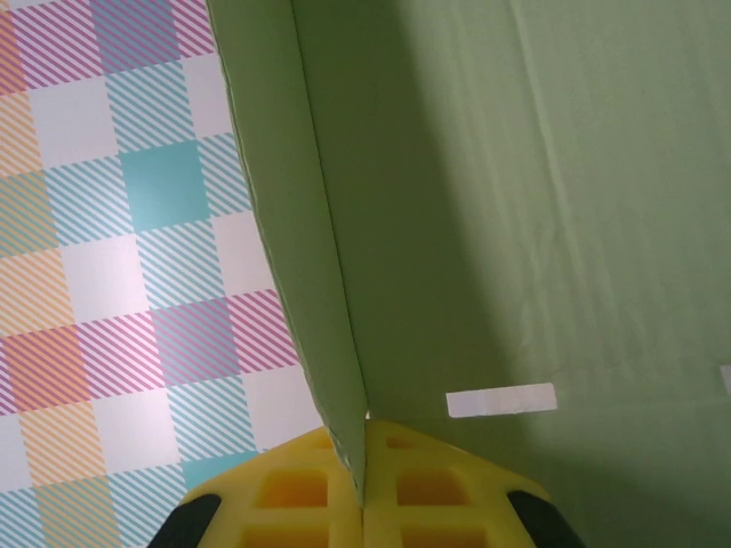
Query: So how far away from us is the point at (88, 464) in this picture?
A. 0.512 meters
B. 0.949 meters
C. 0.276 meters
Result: A
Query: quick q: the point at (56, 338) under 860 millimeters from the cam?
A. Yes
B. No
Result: A
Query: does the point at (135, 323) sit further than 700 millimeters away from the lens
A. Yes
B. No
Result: B
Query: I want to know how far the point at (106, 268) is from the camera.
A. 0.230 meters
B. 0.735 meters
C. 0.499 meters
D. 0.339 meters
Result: C
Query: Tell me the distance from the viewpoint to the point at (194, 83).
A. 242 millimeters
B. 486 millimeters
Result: B
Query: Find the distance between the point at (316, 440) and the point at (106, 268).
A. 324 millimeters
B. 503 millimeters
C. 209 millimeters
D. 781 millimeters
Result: B
